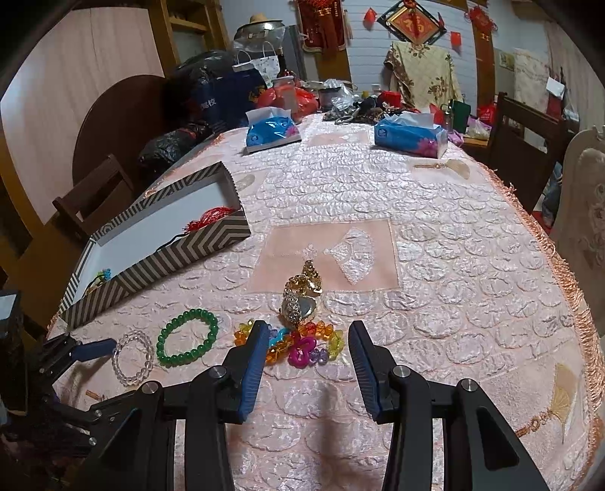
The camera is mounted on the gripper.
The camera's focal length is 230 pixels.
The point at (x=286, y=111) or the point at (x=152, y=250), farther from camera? The point at (x=286, y=111)
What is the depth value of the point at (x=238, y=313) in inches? 7.6 inches
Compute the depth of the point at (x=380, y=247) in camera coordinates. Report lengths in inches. 8.5 inches
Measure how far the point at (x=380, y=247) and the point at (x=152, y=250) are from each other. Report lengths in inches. 12.1 inches
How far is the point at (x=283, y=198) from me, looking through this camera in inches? 12.2 inches
